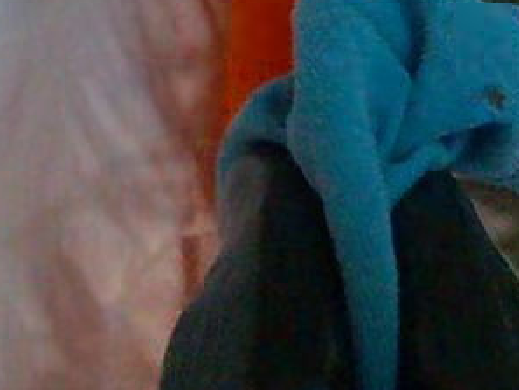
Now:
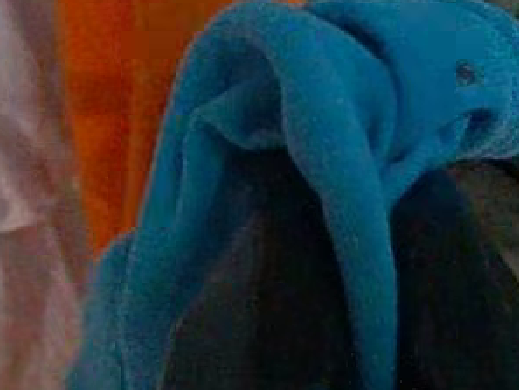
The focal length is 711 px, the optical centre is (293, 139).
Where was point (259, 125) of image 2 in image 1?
moved
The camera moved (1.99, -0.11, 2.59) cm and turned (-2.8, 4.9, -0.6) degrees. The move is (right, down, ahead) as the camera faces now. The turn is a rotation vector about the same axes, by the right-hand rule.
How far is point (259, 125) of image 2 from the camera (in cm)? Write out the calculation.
Match in image 1: it moved, so can't triangulate
Estimated depth ≈ 8.4 cm
